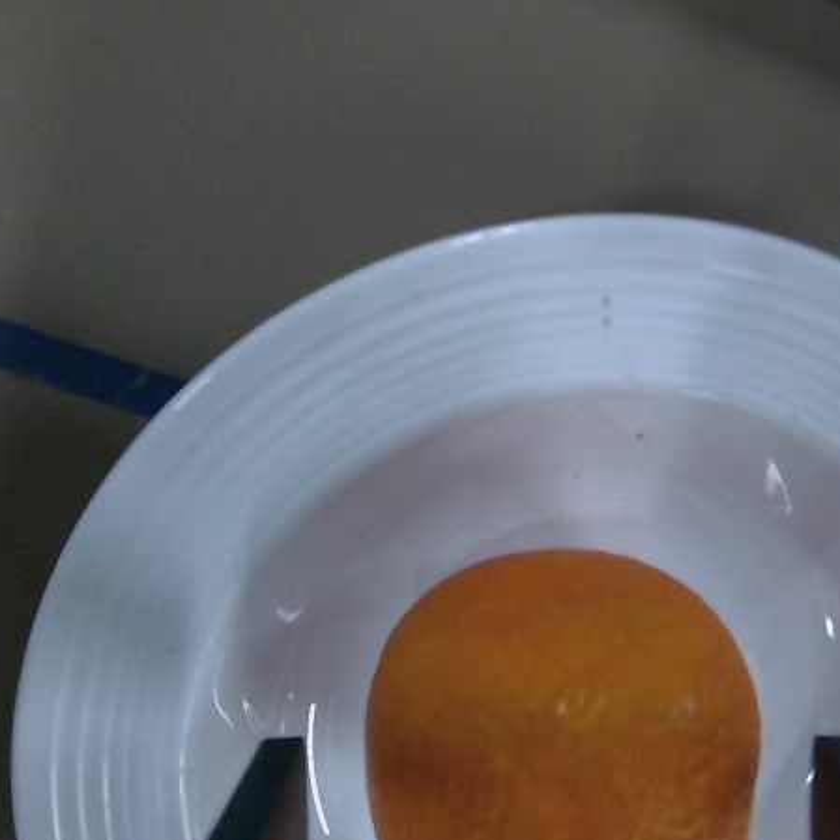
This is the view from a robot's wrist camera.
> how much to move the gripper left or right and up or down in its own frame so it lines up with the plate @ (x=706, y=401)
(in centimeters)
right 3.0 centimeters, up 6.6 centimeters
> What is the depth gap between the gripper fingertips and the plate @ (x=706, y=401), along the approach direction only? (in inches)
0.6 inches
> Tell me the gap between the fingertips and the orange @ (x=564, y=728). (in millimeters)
29 millimeters
